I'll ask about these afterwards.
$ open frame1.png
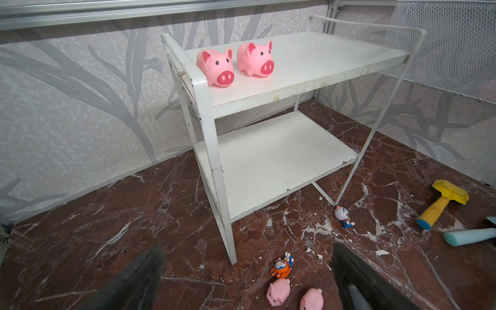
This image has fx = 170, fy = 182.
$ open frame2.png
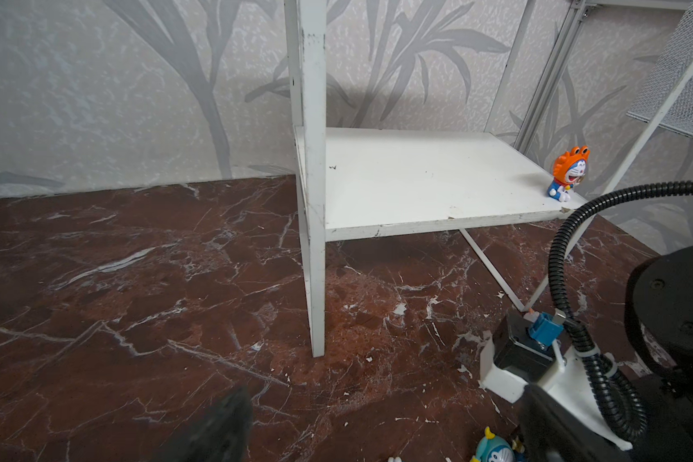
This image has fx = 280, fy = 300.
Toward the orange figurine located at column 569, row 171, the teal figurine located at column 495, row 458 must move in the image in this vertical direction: up.
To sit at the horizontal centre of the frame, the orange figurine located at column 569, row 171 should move left.
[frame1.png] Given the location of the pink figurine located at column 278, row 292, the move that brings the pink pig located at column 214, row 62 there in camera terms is 0.085 m to the right, 0.309 m down and 0.152 m forward.
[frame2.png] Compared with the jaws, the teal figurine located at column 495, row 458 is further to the right in the image.
